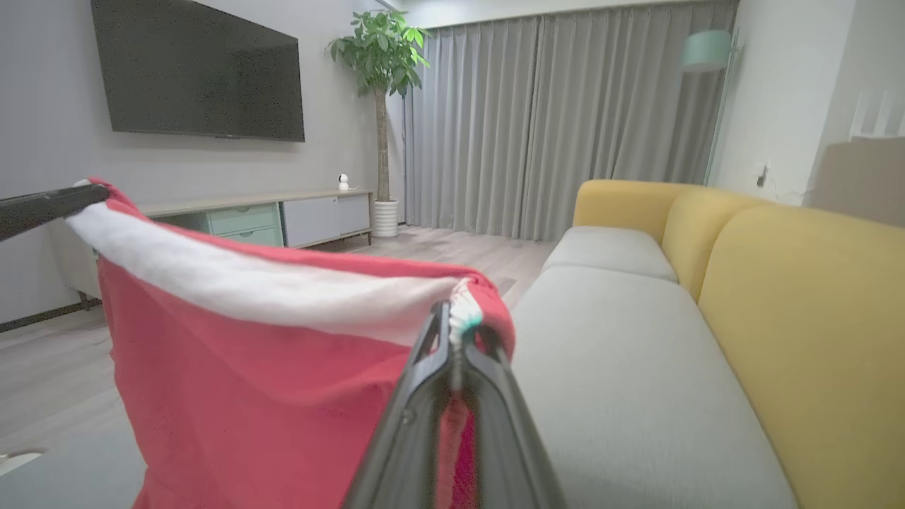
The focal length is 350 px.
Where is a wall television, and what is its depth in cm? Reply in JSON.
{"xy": [197, 70], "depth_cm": 190.8}
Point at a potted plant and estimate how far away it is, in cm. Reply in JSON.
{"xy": [382, 56], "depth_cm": 299.1}
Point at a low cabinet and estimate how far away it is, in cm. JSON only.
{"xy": [282, 218], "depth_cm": 231.4}
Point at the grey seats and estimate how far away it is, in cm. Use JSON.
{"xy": [622, 353], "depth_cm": 76.5}
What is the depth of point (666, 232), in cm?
216.1
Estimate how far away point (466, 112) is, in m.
3.626
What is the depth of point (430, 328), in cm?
9.1
